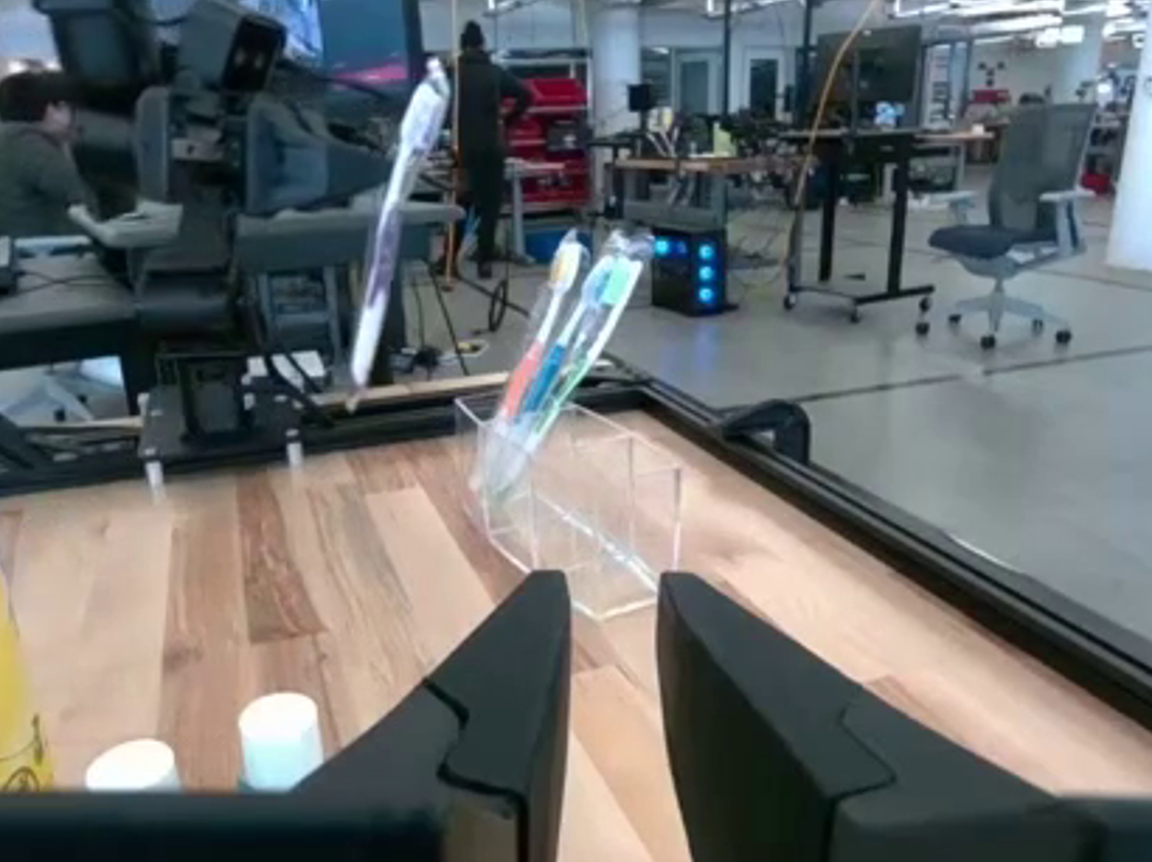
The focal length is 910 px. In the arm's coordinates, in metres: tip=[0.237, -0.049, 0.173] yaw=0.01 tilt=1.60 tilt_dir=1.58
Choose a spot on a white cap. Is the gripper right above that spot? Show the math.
White cap: pixel (279, 720)
Where the gripper would land: below the image
Offset right in the image ≈ -0.086 m
Offset up in the image ≈ 0.125 m
Image right, in the arm's axes = (cos(yaw), sin(yaw)) = (cos(0.01), sin(0.01)) = (1.000, 0.010)
Image up, in the arm's axes = (-sin(yaw), cos(yaw)) = (-0.010, 1.000)
Move = offset right × image right + offset up × image up = -0.086 × (1.000, 0.010) + 0.125 × (-0.010, 1.000) = (-0.087, 0.124) m
New position = tip + move = (0.237, -0.049) + (-0.087, 0.124) = (0.150, 0.075) m
Distance to move = √((-0.087)² + 0.124²) = 0.151 m
Lined up (within 0.02 m)? 0.151 ≥ 0.02, so no
